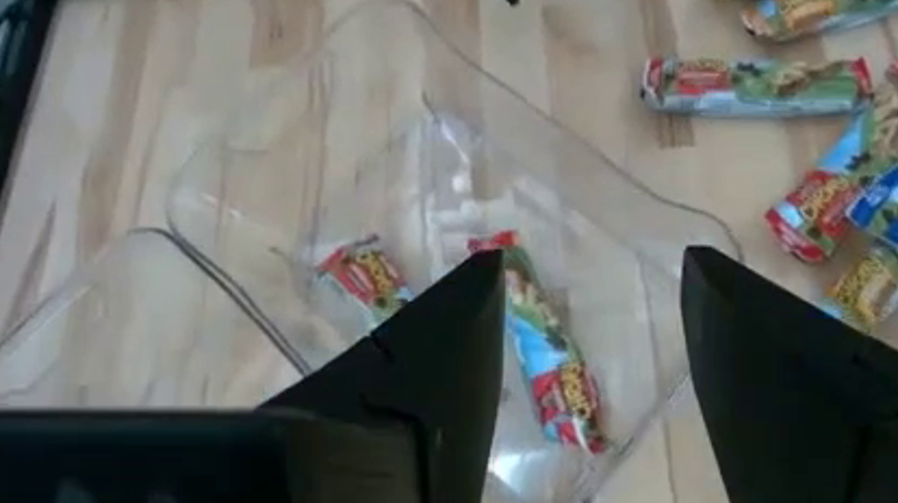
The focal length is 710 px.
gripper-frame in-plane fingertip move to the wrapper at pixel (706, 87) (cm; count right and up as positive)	9, -5
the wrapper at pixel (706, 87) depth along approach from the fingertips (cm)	32
